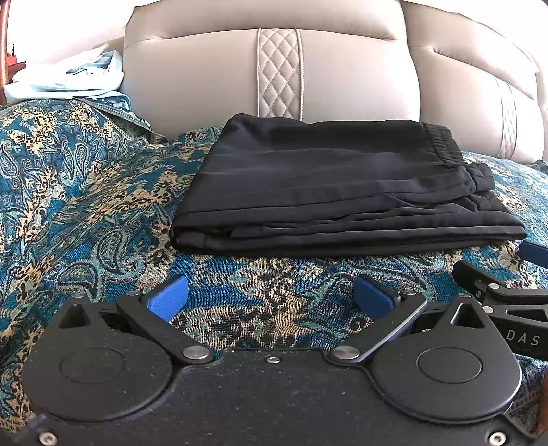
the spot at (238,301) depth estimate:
14.7 cm
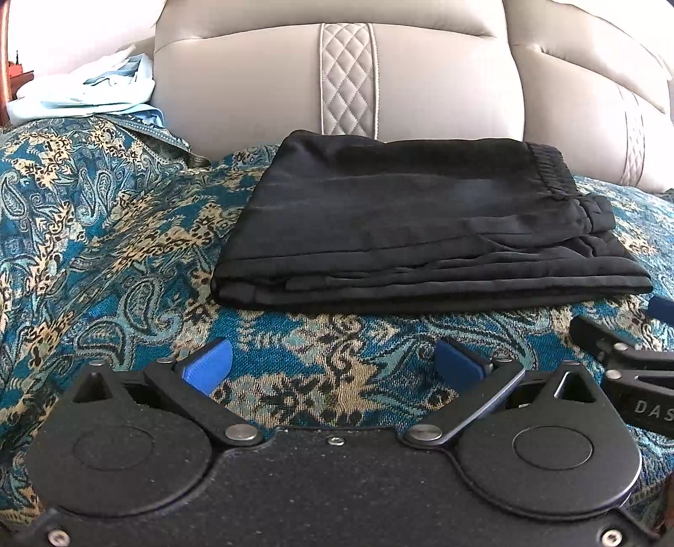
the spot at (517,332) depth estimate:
15.9 cm
